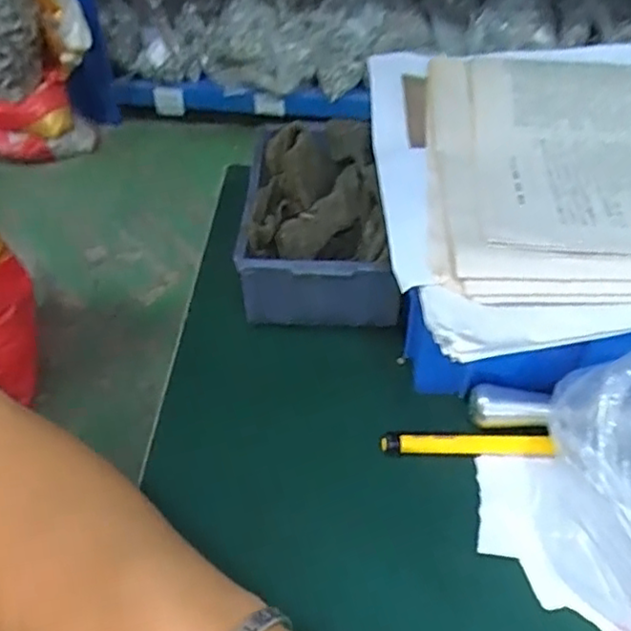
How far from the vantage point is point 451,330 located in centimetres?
25.2

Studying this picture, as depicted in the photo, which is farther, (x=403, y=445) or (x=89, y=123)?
(x=89, y=123)

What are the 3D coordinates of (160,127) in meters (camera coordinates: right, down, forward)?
(-0.521, -0.635, 2.206)

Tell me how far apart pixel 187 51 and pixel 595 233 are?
6.109 ft

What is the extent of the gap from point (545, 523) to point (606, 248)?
0.418ft

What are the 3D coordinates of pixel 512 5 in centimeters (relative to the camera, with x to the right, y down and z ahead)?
(46.6, -73.4, 153.1)

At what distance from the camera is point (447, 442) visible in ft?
1.066

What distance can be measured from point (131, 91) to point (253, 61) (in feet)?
1.925

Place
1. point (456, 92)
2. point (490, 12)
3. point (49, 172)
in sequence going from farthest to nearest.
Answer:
point (49, 172) > point (490, 12) > point (456, 92)

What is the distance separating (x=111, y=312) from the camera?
5.023 feet

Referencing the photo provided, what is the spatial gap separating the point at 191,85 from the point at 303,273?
191.7 centimetres

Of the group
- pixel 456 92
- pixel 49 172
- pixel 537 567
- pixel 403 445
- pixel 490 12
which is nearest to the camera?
pixel 537 567

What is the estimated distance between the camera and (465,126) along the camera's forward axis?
1.116 feet

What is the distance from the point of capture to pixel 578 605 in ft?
0.907

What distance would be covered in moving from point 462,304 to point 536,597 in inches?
5.17

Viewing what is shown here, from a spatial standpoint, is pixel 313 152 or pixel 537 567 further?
pixel 313 152

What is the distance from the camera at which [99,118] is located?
2.253 meters

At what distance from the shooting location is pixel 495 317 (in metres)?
0.255

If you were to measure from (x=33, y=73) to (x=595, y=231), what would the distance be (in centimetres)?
242.2

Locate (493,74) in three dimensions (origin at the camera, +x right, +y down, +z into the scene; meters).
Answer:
(0.100, -0.135, 0.363)

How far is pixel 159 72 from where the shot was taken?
2036 millimetres

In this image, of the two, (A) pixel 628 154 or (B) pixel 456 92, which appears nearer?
(A) pixel 628 154

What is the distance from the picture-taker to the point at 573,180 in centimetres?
30.6
